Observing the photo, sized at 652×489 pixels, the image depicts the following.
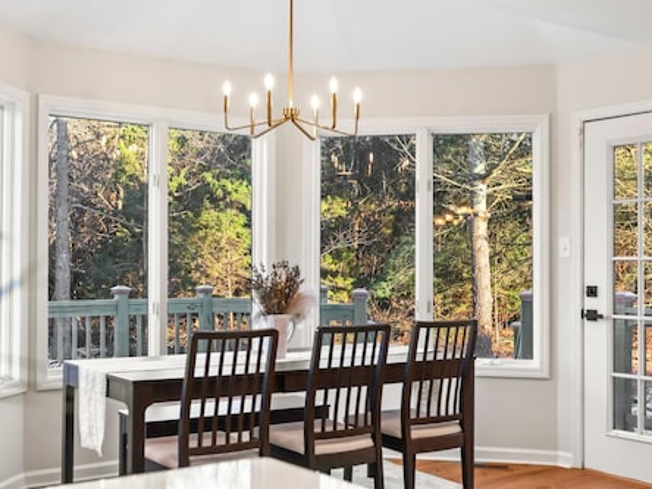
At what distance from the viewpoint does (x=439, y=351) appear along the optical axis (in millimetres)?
4941

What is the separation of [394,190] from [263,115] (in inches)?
38.8

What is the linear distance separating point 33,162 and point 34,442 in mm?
1549

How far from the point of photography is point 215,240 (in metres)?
5.39

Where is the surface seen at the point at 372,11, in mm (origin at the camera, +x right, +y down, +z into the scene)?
(271, -1373, 4980)

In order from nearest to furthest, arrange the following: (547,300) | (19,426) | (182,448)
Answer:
(182,448), (19,426), (547,300)

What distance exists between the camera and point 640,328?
484 cm

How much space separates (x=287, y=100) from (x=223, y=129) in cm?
51

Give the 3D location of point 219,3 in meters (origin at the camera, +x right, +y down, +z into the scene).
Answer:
(-0.61, -1.38, 4.82)

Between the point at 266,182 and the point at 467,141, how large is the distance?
1338mm

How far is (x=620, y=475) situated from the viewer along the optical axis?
4.91m

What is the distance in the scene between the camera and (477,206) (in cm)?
550

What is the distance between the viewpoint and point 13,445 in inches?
175

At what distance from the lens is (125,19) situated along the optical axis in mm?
4668

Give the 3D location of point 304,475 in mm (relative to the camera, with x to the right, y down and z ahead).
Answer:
(-34, 363, 1313)

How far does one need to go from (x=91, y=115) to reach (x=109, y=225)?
2.13ft

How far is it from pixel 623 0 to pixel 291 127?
2274mm

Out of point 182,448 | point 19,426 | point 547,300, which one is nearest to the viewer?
point 182,448

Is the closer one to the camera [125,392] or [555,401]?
[125,392]

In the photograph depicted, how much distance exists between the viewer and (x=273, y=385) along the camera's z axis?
3620 mm

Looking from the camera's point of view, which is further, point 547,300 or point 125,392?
point 547,300

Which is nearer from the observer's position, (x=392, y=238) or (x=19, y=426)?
(x=19, y=426)

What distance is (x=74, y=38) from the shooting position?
4.69m
